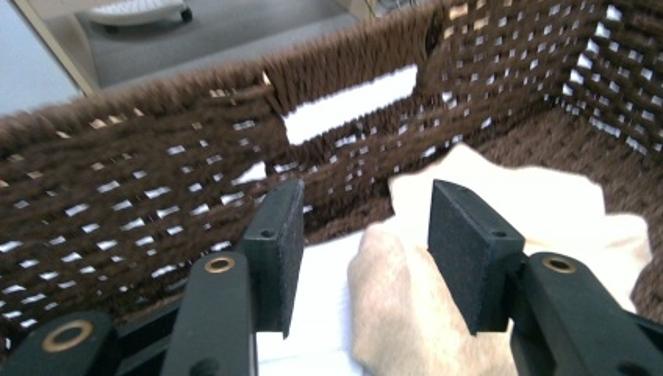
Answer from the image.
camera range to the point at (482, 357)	14.0 centimetres
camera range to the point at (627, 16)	20.9 centimetres
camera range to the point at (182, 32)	159.7 centimetres
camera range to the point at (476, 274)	7.7 centimetres
